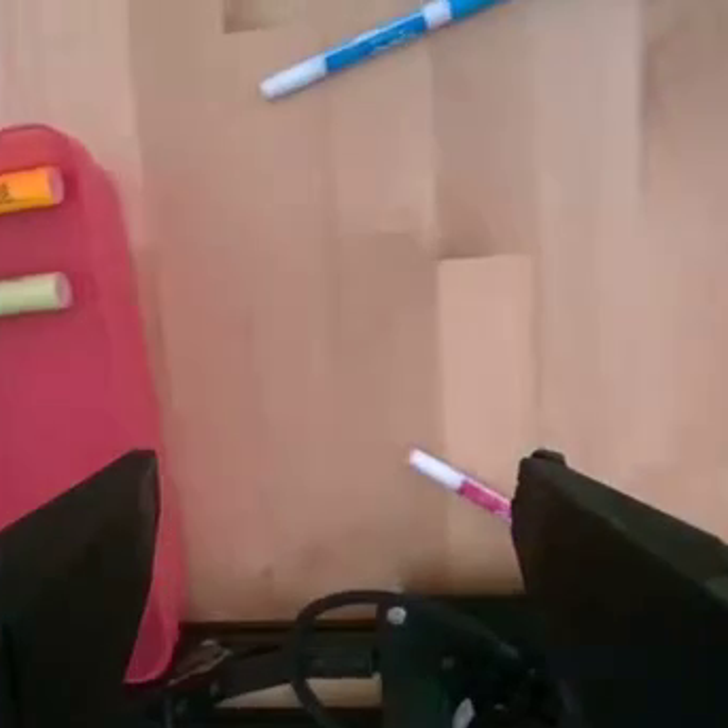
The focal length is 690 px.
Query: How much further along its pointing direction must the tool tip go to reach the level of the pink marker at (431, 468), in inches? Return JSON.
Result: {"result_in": 8.0}
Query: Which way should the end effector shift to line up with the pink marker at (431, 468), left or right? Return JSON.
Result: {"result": "right"}
